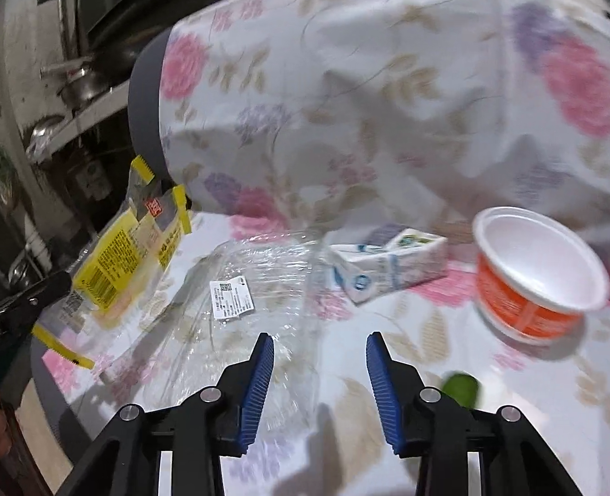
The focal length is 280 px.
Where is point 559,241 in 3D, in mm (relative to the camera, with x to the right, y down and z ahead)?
(263, -15, 203)

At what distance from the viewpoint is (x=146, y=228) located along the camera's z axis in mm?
243

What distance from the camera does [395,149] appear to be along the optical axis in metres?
0.261

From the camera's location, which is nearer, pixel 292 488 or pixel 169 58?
pixel 292 488

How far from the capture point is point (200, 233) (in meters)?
0.416

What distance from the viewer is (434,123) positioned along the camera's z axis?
0.745 feet

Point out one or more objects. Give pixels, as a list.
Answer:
- clear wrapper [234,307]

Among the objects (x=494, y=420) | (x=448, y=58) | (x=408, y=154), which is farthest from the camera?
(x=408, y=154)

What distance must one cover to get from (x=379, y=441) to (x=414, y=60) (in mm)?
313

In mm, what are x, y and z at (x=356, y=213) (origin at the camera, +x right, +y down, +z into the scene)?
(60, -41, 323)

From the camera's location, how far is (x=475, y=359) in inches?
7.31

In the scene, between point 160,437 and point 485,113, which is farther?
point 485,113

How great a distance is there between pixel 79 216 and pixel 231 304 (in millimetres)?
1359

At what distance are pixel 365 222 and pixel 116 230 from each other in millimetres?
267

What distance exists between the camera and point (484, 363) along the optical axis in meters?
0.181

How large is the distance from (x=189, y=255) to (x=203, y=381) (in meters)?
0.216

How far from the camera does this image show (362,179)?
29.3cm

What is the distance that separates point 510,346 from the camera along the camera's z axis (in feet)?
0.616
